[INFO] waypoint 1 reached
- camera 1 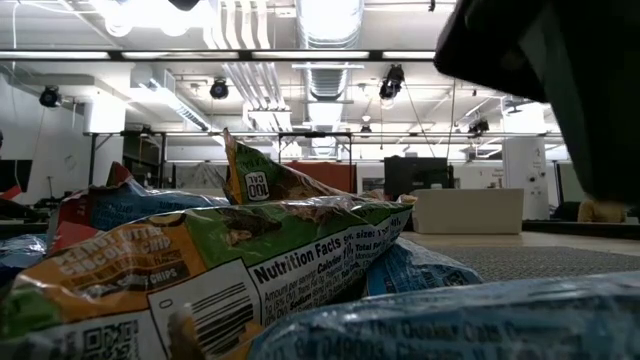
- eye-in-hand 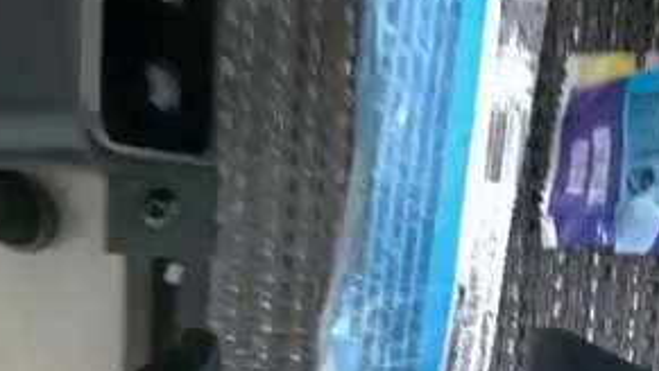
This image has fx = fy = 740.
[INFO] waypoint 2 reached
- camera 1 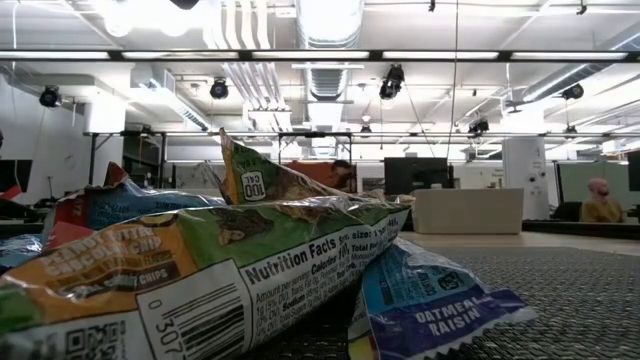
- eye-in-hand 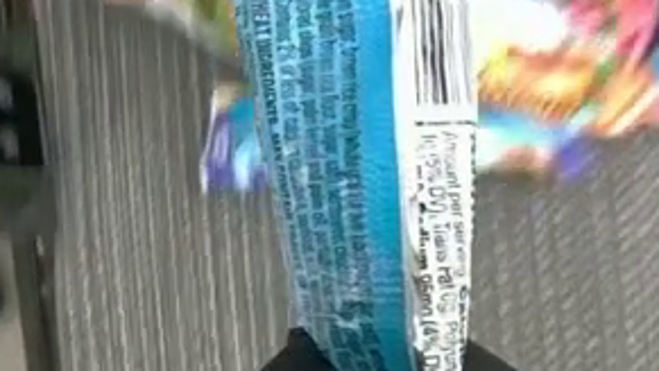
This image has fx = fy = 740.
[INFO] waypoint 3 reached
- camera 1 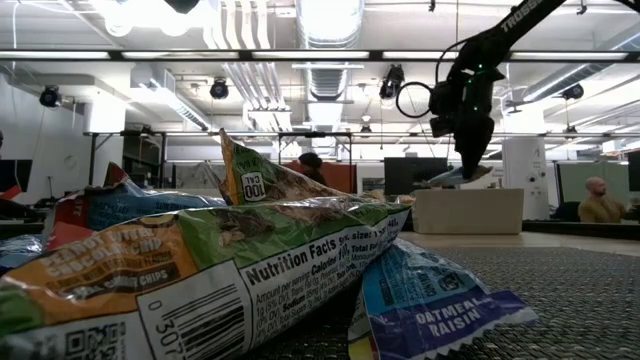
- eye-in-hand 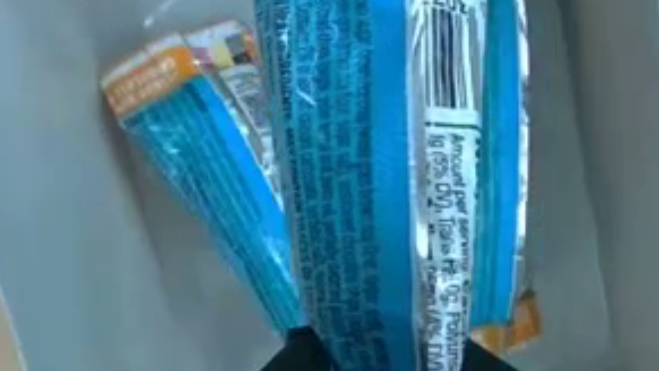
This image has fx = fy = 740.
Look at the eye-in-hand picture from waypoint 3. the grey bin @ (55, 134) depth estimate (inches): 6.7
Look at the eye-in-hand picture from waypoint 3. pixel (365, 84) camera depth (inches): 3.5
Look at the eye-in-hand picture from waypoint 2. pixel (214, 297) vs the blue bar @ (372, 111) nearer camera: blue bar @ (372, 111)
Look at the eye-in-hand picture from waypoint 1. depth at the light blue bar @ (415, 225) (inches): 4.9
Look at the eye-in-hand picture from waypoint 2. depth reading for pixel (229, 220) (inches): 10.9
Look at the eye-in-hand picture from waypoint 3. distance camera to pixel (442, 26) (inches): 3.5
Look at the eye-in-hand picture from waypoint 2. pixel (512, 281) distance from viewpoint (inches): 10.3
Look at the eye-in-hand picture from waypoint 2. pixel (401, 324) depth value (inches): 3.5
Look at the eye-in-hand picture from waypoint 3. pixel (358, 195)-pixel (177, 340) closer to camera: pixel (358, 195)
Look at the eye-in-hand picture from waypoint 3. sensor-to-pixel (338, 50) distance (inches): 3.5
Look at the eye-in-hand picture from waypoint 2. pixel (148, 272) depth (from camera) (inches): 11.0
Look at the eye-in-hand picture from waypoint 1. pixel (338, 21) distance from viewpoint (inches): 5.8
